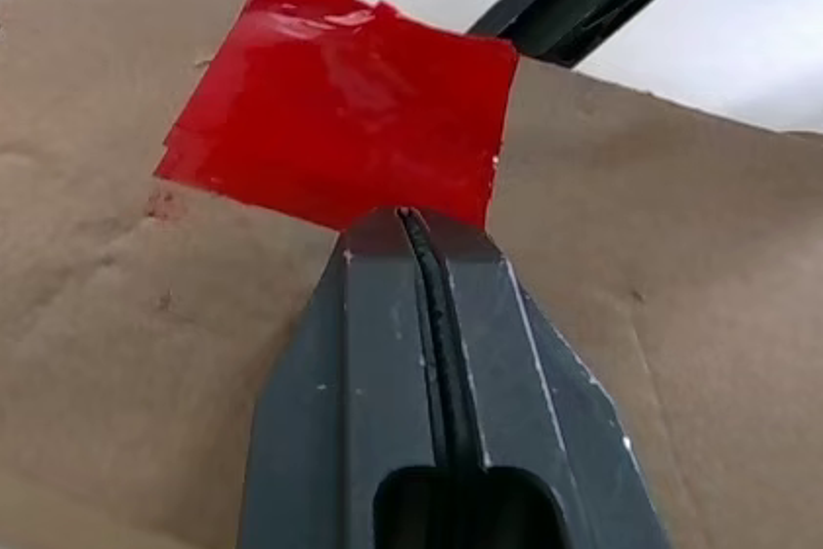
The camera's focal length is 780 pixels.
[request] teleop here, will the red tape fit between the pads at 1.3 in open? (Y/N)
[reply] N
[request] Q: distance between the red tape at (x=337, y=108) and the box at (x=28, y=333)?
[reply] Somewhere around 2.2 in.
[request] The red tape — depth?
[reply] Roughly 4.9 in from the viewpoint.
